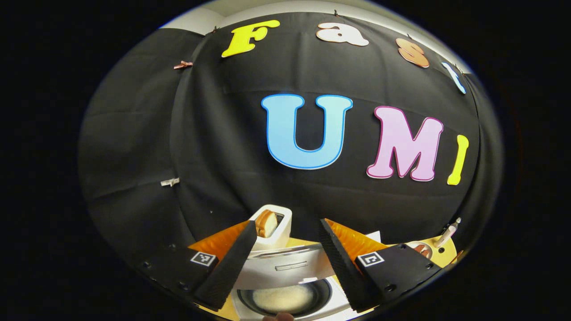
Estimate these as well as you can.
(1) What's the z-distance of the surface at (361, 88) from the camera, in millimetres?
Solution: Maybe 393 mm.
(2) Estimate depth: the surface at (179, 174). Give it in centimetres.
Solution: Around 60.7 cm.
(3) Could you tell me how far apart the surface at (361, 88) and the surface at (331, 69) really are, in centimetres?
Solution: That's roughly 13.7 cm.
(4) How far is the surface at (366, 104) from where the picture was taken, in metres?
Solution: That's 0.404 m.
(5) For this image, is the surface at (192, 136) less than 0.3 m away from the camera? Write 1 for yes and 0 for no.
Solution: 0
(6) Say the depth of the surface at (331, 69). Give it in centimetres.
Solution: Roughly 40.3 cm.
